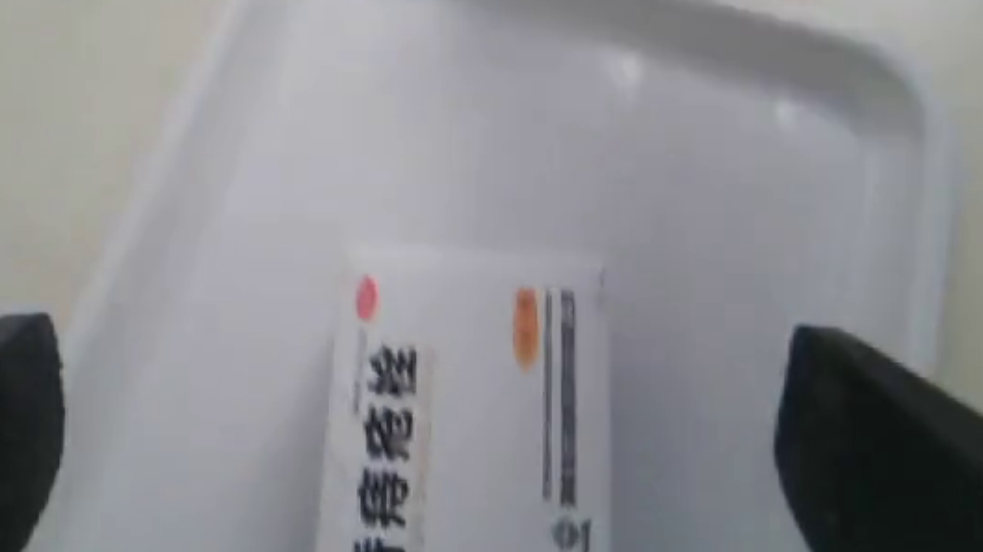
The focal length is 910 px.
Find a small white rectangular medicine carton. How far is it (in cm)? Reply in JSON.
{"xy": [465, 445], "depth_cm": 16.7}
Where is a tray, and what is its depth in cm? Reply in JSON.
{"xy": [874, 166], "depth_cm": 23.4}
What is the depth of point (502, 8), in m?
0.25
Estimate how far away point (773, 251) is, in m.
0.23
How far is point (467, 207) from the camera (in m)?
0.23
